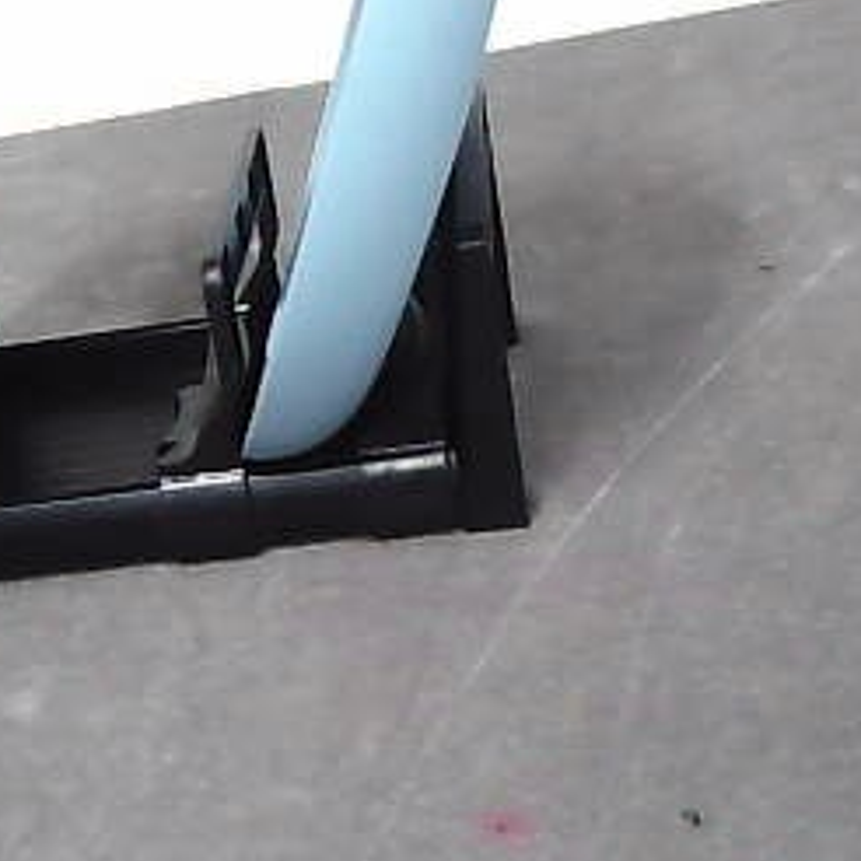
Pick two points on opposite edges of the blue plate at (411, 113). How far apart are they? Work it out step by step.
True size ≈ 2.9 cm
Edges: (322, 112), (457, 148)
Apparent size = √((457 - 322)² + (148 - 112)²) = 140 px
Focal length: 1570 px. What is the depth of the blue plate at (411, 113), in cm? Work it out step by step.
Depth = focal length × true size / apparent size = 1570 × 2.9 / 140 = 32.5 cm
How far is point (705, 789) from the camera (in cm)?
30.6
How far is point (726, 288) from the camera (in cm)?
48.5
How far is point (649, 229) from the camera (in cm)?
53.1
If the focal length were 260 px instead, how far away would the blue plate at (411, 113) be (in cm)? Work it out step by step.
Depth = focal length × true size / apparent size = 260 × 2.9 / 140 = 5.4 cm
